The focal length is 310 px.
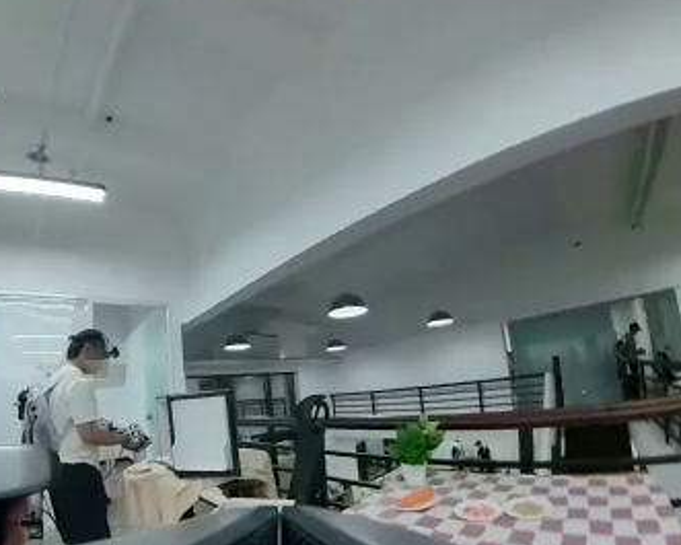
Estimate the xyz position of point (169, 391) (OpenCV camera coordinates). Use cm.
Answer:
(-189.6, 127.2, 292.6)

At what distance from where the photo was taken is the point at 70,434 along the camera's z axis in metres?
1.130

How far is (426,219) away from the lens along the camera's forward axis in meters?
4.737

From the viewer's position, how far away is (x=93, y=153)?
101.64 inches

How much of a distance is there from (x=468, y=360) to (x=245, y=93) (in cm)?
651.7

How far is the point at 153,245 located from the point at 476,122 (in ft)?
11.459

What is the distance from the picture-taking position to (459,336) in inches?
274.52

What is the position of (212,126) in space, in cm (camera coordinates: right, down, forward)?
(-115.9, -146.8, 285.5)

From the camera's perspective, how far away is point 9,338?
192.3 cm

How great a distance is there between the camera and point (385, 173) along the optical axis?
1.879 metres

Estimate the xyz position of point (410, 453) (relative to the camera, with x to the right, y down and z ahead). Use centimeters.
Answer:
(29.2, 66.7, 105.4)

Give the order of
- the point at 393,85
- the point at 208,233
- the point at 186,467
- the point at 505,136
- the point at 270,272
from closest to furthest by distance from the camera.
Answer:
the point at 186,467 < the point at 505,136 < the point at 393,85 < the point at 270,272 < the point at 208,233

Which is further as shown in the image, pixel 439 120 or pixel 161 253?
pixel 161 253

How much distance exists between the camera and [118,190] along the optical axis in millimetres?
3146

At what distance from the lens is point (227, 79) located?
2453 mm

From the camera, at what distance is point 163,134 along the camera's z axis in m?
2.739

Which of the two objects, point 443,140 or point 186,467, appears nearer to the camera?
point 186,467

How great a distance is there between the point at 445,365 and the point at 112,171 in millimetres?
7198

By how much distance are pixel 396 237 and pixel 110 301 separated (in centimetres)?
414.1

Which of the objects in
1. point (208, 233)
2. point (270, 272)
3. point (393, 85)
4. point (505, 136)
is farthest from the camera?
point (208, 233)

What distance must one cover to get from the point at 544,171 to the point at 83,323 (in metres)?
5.711

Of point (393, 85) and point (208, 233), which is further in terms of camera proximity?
point (208, 233)

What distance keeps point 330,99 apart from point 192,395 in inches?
88.54
